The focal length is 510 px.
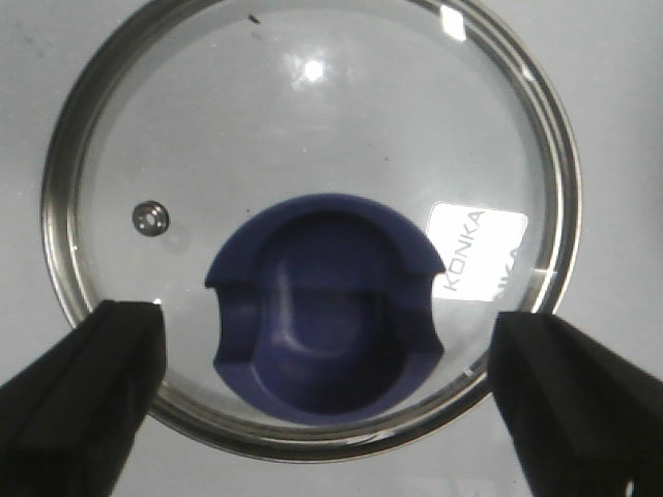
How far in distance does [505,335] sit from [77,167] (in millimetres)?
137

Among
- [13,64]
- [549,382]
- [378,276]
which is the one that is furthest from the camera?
[13,64]

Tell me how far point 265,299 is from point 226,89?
2.89 inches

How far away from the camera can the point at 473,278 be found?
0.622 feet

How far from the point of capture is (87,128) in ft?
0.527

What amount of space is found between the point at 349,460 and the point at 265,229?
126mm

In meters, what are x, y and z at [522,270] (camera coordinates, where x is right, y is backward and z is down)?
(0.071, -0.190, 0.017)

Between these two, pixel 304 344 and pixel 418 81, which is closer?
pixel 304 344

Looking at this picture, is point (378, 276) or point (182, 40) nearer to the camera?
point (378, 276)

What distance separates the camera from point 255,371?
0.125 m

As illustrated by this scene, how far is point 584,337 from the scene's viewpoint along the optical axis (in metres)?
0.095

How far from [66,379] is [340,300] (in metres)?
0.068

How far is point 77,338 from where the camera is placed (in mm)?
93

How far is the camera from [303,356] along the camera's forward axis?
0.134m

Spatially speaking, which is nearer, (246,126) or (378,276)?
(378,276)

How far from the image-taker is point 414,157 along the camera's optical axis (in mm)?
174

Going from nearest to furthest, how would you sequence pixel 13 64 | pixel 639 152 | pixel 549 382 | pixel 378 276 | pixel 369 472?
1. pixel 549 382
2. pixel 378 276
3. pixel 13 64
4. pixel 639 152
5. pixel 369 472

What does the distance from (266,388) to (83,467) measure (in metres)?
0.060

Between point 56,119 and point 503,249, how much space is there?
158 millimetres

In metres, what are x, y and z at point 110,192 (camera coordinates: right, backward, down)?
(-0.073, -0.169, -0.011)

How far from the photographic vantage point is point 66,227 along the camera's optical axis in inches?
6.58

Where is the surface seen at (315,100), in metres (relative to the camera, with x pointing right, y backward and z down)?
(-0.005, -0.165, -0.041)

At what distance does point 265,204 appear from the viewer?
0.573ft
